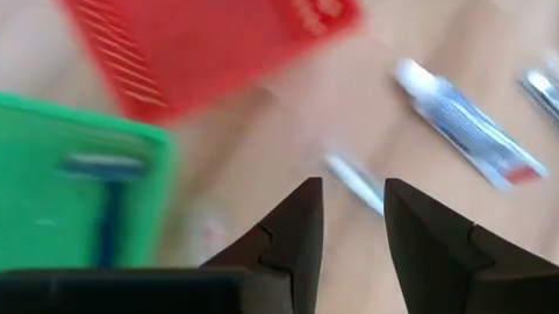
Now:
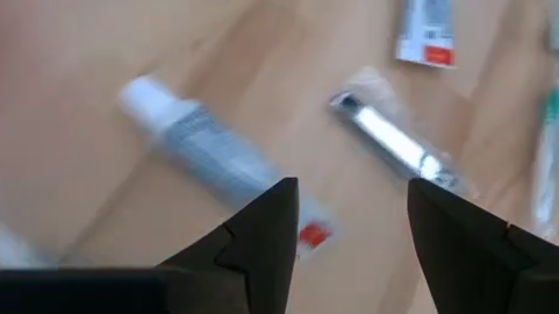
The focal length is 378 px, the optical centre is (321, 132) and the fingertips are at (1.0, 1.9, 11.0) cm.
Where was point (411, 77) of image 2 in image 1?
out of view
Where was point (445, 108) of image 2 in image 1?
out of view
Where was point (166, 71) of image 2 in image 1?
[414, 52]
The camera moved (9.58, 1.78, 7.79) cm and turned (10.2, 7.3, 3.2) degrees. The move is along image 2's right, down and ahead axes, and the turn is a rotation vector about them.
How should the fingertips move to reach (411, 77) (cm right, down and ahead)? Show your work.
Match in image 1: out of view, so can't triangulate
Depth ≈ 21.4 cm
Right of the camera = (x - centre x) · depth / focal length = (411 - 321) · 21.4 / 378 = 5.1 cm
Down from the camera = (y - centre y) · depth / focal length = (77 - 132) · 21.4 / 378 = -3.1 cm
Offset = (right, down, depth) - fingertips = (5.1, -3.1, 21.4) - (1.0, 1.9, 11.0) = (4.1, -5.0, 10.4) cm
If I closed now, would that point be between the fingertips? no
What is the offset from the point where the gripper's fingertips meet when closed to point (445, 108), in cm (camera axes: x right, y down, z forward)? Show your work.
Match in image 1: out of view, so can't triangulate
Depth ≈ 21.6 cm
Right of the camera = (x - centre x) · depth / focal length = (445 - 321) · 21.6 / 378 = 7.1 cm
Down from the camera = (y - centre y) · depth / focal length = (108 - 132) · 21.6 / 378 = -1.4 cm
Offset = (right, down, depth) - fingertips = (7.1, -1.4, 21.6) - (1.0, 1.9, 11.0) = (6.1, -3.3, 10.6) cm
If I closed now, would that point be between the fingertips? no
